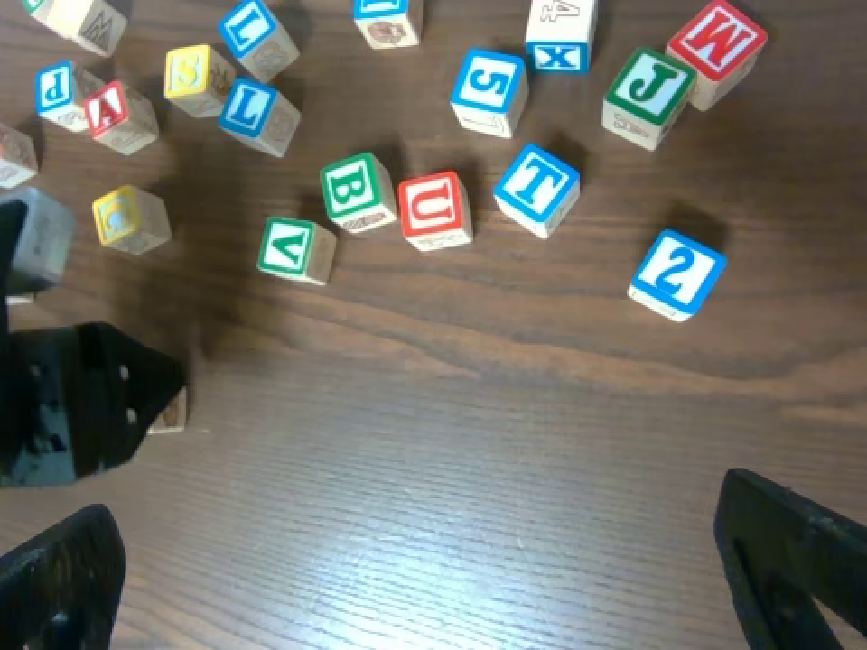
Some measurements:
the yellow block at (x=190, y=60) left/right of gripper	left
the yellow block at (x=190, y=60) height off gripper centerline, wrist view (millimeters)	69 up
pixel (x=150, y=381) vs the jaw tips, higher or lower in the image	higher
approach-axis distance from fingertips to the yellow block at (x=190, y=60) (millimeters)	305
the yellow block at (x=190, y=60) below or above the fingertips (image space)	above
